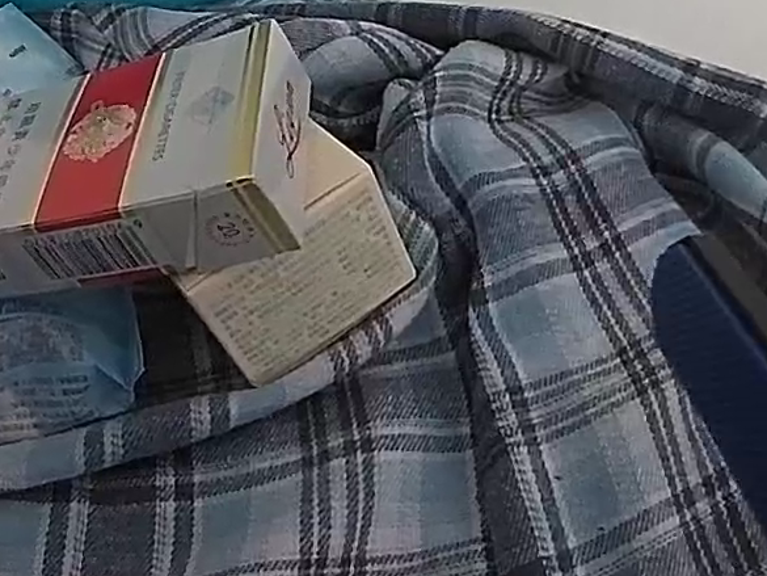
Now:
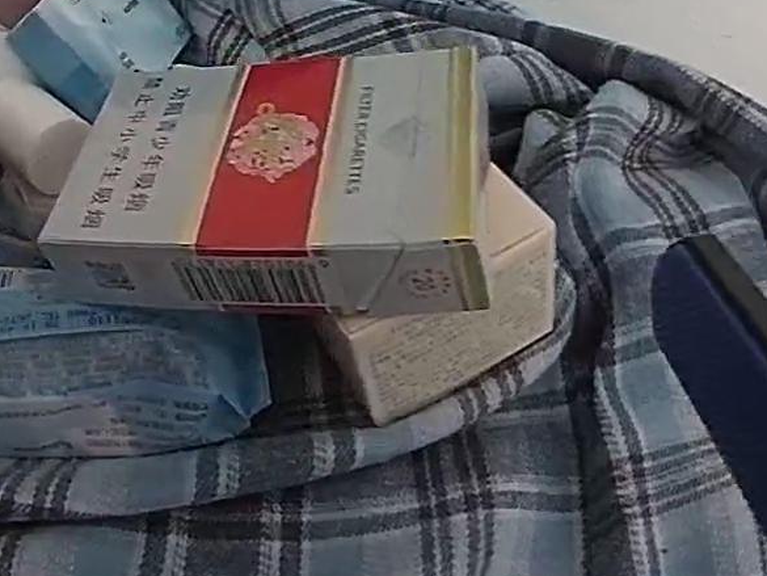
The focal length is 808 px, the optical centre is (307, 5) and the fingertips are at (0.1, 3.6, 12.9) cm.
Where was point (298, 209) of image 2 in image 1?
[114, 180]
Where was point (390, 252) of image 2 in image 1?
[186, 202]
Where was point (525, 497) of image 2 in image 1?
[407, 440]
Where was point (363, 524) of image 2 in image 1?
[250, 478]
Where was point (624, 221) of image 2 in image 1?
[484, 166]
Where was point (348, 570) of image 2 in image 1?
[236, 521]
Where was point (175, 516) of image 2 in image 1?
[75, 485]
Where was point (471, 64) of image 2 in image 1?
[271, 37]
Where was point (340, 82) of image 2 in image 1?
[158, 72]
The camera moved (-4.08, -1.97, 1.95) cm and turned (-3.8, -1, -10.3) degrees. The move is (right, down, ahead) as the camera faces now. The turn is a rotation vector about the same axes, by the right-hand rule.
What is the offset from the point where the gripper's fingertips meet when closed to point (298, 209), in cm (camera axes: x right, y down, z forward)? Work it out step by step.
In image 1: (114, 180)
Lens distortion: small
Corrected for the turn = (114, 180) rotated by (3.8, 1, 10.3) degrees = (108, 89)
Disparity in x = 108 - 298 = -190 px
Pixels from centre = 108 - 307 = -199 px
Depth = (focal length × move right - pixels from centre × move ahead) / disparity = (808 × (-4.08) - (-199) × 1.95) / (-190) = (-3296.64 - (-388.05)) / (-190) = -2908.59 / (-190) = 15.3 cm
Right of the camera = (x - centre x) × depth / focal length = (298 - 307) × 15.3 / 808 = -0.2 cm
Down from the camera = (y - centre y) × depth / focal length = (209 - 5) × 15.3 / 808 = 3.9 cm
From the fingertips = (right, down, depth) - fingertips = (-0.2, 3.9, 15.3) - (0.1, 3.6, 12.9) = (-0.3, 0.3, 2.4) cm
Between the fingers? no
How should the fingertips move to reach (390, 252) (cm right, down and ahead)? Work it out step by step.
In image 1: (186, 202)
Lens distortion: small
Corrected for the turn = (186, 202) rotated by (3.8, 1, 10.3) degrees = (174, 123)
Disparity in x = 174 - 390 = -216 px
Pixels from centre = 174 - 307 = -133 px
Depth = (focal length × move right - pixels from centre × move ahead) / disparity = (808 × (-4.08) - (-133) × 1.95) / (-216) = (-3296.64 - (-259.35)) / (-216) = -3037.29 / (-216) = 14.1 cm
Right of the camera ≈ 1.5 cm
Down from the camera ≈ 4.5 cm
From the fingertips = (right, down, depth) - fingertips = (1.5, 4.5, 14.1) - (0.1, 3.6, 12.9) = (1.4, 0.9, 1.2) cm
Between the fingers? maybe
